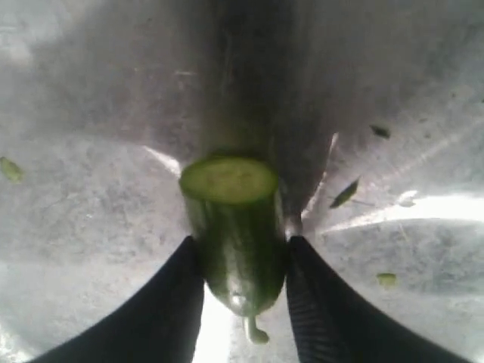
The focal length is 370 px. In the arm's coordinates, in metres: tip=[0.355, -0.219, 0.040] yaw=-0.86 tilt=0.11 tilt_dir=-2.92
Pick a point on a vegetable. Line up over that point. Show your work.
Vegetable: pixel (231, 219)
Going straight down, the gripper lands at: (245, 263)
Error right in the image ≈ -0.003 m
Error up in the image ≈ 0.027 m
Image right, in the arm's axes = (cos(yaw), sin(yaw)) = (cos(-0.86), sin(-0.86)) = (0.652, -0.758)
Image up, in the arm's axes = (-sin(yaw), cos(yaw)) = (0.758, 0.652)
Move = error right × image right + error up × image up = -0.003 × (0.652, -0.758) + 0.027 × (0.758, 0.652) = (0.019, 0.020) m
Target = tip + move = (0.355, -0.219) + (0.019, 0.020) = (0.374, -0.199) m
Length of the move = √(0.019² + 0.020²) = 0.028 m
Already lined up (within 0.02 m)? 0.028 ≥ 0.02, so no
